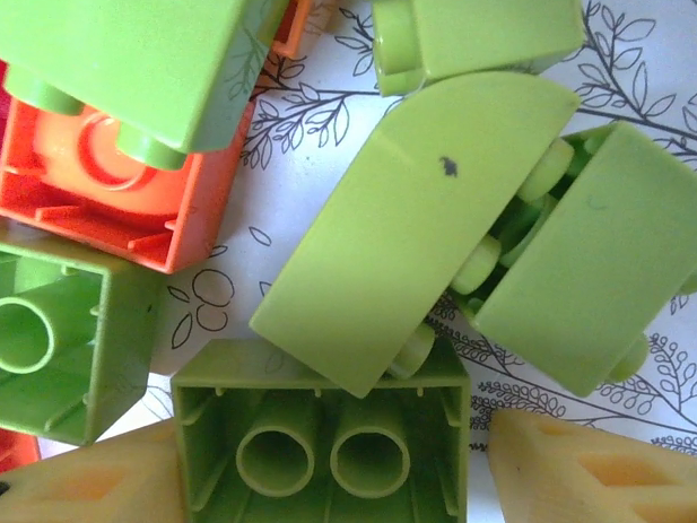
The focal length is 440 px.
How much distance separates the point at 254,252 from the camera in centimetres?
8.9

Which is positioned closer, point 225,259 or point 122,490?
point 122,490

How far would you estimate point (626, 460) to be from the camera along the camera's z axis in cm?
7.0

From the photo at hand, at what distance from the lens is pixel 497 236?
0.064 meters

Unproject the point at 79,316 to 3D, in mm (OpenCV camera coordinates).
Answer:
(-47, 10, 77)

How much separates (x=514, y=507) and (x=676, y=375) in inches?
1.71

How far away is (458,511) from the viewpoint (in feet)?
0.238

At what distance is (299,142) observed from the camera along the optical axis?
0.280 feet

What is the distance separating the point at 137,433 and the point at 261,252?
0.040 meters

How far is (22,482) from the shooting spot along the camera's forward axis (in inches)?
2.52

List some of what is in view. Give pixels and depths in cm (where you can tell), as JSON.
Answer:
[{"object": "light green brick", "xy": [323, 444]}, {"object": "orange brick", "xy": [97, 184], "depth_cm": 7.2}, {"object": "curved green brick", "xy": [414, 241], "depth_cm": 5.6}]

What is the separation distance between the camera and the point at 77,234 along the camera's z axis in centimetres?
7.1

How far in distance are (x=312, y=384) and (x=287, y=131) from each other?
4.7 centimetres

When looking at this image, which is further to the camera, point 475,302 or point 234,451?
point 234,451

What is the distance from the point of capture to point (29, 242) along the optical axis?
0.230 ft

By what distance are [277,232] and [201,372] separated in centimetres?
3.0

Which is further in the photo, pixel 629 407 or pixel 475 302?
pixel 629 407

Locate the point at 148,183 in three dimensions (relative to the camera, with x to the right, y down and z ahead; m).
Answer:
(-0.034, -0.013, 0.076)
